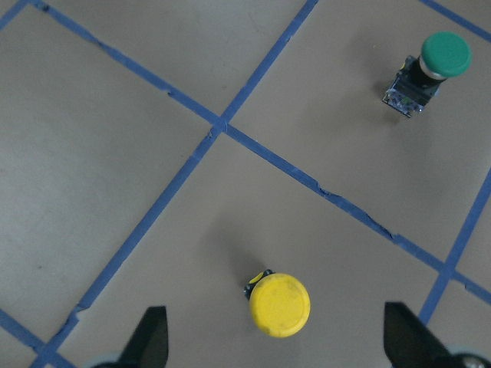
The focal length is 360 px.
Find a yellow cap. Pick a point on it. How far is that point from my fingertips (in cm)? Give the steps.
Where the fingertips would meet: at (273, 312), depth ≈ 16.0 cm
Yellow cap: at (280, 300), depth ≈ 23.7 cm
Ahead = object depth - fingertip depth = 23.7 - 16.0 = 7.7 cm
Right of the fingertips ≈ 1.0 cm
Down from the fingertips ≈ 2.0 cm
Straight-line distance = √(ahead² + right² + down²) = √(7.7² + 1.0² + 2.0²) = 8.0 cm
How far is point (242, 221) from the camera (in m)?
0.316
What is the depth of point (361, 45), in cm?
36.0
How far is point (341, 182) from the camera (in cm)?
32.7
